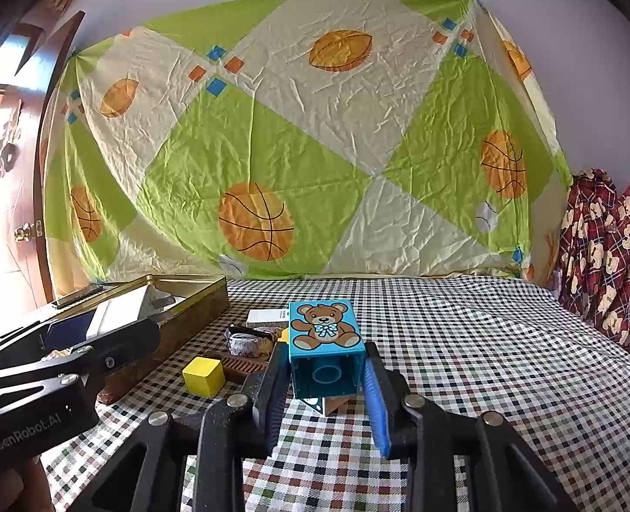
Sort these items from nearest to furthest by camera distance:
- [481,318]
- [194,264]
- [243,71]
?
[481,318] → [243,71] → [194,264]

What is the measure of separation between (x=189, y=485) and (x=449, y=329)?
1.096 ft

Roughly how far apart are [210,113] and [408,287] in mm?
533

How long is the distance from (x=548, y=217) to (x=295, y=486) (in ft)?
2.475

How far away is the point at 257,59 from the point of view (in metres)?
0.451

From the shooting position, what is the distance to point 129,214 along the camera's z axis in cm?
54.1

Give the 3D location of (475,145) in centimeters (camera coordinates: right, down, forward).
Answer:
(33.6, -24.4, 46.0)

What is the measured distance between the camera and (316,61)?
450mm

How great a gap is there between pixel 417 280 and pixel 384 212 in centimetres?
14.9

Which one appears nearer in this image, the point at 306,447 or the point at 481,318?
the point at 306,447

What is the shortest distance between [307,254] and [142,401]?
0.396 metres

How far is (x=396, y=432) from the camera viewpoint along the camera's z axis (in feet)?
0.203

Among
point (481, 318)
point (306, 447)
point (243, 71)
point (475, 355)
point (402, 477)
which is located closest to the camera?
point (402, 477)

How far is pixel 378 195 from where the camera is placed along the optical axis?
49.4 centimetres

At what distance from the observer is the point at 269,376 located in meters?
0.088

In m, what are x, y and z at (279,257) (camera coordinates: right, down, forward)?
(-0.070, 0.003, 0.527)

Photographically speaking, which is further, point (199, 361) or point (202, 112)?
point (202, 112)

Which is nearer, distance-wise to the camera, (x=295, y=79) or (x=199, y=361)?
(x=199, y=361)

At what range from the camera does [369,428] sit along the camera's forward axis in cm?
16.3

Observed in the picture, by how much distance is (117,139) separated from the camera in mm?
482

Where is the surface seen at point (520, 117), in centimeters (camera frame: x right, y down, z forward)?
(48.5, -35.1, 43.5)

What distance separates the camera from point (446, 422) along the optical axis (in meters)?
0.059

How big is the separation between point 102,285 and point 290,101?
65.4 centimetres
